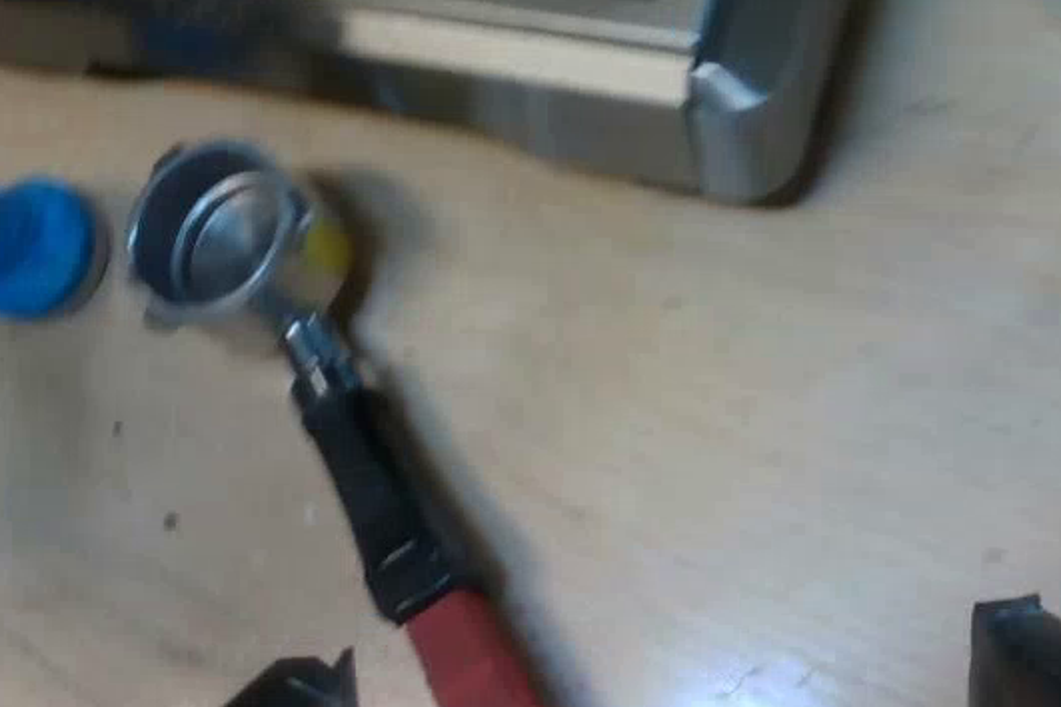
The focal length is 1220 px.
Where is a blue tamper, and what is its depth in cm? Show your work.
Position in the image: (26, 244)
Edge pixels: (40, 176), (40, 318)
Span in pixels = 318 - 176 = 142 px
Real span ~ 4.7 cm
Depth = focal length * real span / span in pixels = 1220 * 4.7 / 142 = 40.4 cm
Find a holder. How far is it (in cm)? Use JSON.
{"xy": [212, 236], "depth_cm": 38.3}
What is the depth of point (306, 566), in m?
0.369
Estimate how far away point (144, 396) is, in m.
0.399
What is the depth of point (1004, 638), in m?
0.106
